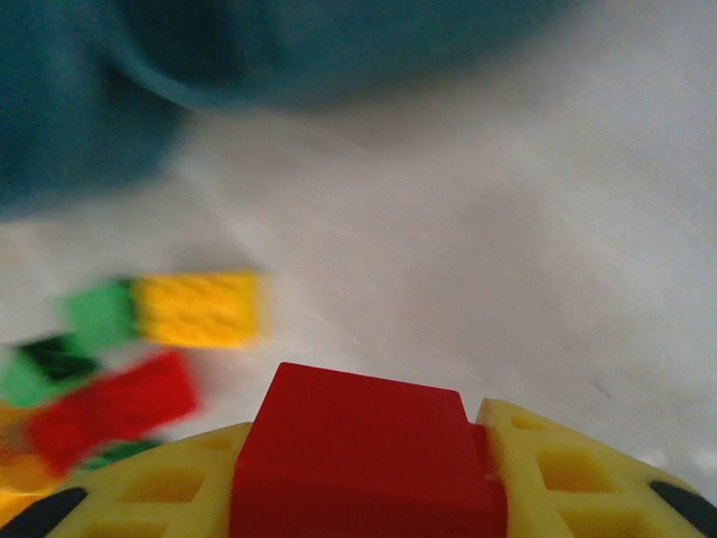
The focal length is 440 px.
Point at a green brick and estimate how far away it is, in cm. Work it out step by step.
Location: (101, 313)
Opposite edges: (93, 288), (115, 347)
Size in the image = √((115 − 93)² + (347 − 288)²) = 63 px
Physical size ≈ 3.0 cm
Distance = focal length × physical size ÷ size in the image = 440 × 3.0 ÷ 63 = 21.0 cm
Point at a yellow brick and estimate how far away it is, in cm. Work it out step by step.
Location: (187, 311)
Opposite edges: (196, 275), (196, 346)
Size in the image = 346 − 275 = 71 px
Physical size ≈ 3.1 cm
Distance = focal length × physical size ÷ size in the image = 440 × 3.1 ÷ 71 = 19.2 cm
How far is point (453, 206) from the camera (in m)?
0.168
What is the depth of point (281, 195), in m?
0.189
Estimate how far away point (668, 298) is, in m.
0.150
